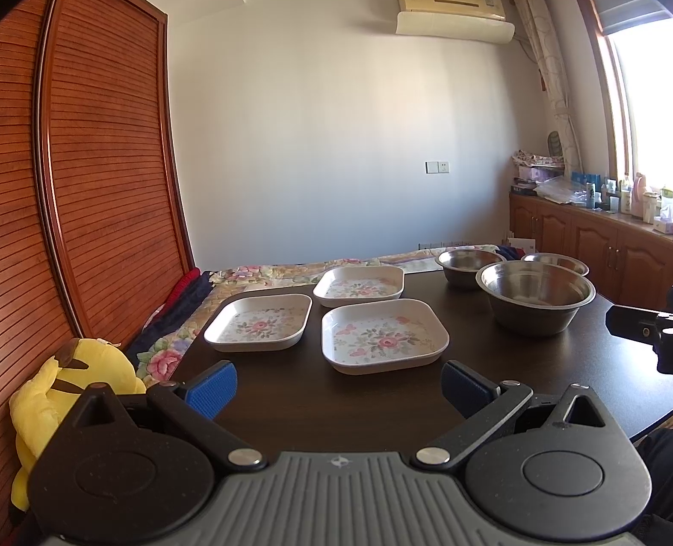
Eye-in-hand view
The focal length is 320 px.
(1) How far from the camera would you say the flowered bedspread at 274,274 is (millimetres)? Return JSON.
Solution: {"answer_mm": 1528}
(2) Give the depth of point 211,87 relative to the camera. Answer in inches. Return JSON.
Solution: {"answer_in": 77.6}
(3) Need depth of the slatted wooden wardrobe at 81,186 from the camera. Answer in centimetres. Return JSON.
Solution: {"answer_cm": 68.7}
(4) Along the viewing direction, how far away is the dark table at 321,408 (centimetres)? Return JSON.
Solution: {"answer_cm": 29.4}
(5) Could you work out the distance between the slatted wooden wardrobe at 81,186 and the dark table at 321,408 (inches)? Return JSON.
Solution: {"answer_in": 36.2}
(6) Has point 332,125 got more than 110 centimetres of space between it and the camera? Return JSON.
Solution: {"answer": true}
